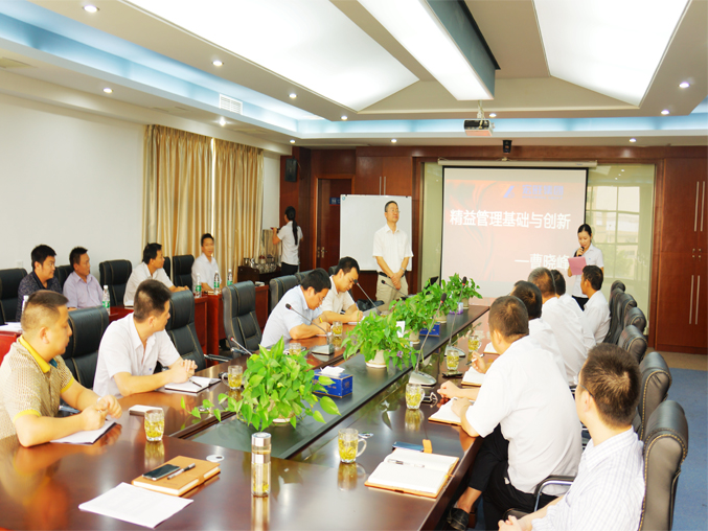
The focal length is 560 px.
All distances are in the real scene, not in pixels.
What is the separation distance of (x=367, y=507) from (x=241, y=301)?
2766 millimetres

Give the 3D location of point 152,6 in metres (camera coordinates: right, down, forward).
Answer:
(-1.26, -1.61, 3.49)

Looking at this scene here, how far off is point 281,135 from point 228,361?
522cm

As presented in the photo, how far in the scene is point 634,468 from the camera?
5.25ft

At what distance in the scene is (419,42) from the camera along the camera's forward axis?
3.54 metres

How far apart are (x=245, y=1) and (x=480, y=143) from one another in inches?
202

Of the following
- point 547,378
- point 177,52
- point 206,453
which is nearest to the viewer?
point 206,453

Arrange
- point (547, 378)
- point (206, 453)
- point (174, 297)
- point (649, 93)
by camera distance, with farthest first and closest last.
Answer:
1. point (649, 93)
2. point (174, 297)
3. point (547, 378)
4. point (206, 453)

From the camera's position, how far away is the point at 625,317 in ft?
13.2

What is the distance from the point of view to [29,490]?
1.60 m

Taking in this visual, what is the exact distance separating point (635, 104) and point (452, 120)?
2537 mm

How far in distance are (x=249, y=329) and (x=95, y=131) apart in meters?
3.35

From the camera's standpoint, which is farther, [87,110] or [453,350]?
[87,110]

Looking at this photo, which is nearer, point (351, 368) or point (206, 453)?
point (206, 453)

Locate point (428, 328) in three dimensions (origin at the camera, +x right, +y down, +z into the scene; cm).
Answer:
(53, 45, 400)

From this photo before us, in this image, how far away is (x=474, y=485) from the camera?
8.21 ft

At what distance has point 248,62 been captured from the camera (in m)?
4.43

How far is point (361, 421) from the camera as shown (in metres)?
2.36

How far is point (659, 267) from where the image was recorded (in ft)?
25.8

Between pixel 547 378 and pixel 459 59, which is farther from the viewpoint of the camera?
pixel 459 59

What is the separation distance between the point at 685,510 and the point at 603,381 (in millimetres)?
2393

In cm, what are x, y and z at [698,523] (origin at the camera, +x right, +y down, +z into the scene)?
(196, 147, 319)

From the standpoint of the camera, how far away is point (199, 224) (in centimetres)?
755
